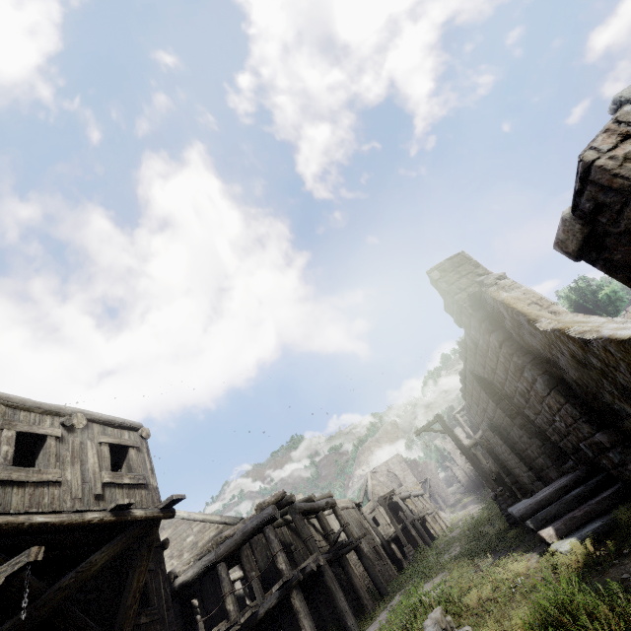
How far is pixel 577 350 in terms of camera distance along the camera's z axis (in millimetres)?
5945

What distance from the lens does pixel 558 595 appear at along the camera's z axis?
4.23 metres

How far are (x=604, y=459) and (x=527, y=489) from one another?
1246 cm

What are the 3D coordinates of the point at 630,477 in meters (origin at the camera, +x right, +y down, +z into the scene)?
(6.48, 3.34, 6.49)

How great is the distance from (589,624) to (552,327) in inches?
180

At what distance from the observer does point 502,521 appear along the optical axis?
1302cm

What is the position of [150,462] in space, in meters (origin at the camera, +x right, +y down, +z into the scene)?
(-5.26, 4.69, 10.05)

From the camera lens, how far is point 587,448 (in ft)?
24.1

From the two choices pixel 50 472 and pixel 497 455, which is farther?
pixel 497 455

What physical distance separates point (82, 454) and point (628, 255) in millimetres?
11684

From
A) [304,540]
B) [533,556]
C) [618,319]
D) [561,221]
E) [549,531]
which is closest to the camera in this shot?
[561,221]

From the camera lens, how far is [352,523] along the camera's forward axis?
76.4 ft

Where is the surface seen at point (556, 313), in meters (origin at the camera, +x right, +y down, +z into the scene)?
(5.18, -0.05, 6.78)

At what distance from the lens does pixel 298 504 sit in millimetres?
14492

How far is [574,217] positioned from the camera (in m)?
3.79

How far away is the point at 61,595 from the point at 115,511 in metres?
1.67

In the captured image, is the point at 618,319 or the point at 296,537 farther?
the point at 296,537

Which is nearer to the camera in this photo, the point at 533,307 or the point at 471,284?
the point at 533,307

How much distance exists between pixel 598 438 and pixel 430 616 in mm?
4990

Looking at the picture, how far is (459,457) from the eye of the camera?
225 feet

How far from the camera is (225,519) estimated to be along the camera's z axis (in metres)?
15.2

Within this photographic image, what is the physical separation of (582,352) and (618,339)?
94 cm

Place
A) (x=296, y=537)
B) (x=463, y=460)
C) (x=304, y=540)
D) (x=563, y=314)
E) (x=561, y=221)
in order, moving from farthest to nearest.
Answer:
1. (x=463, y=460)
2. (x=296, y=537)
3. (x=304, y=540)
4. (x=563, y=314)
5. (x=561, y=221)
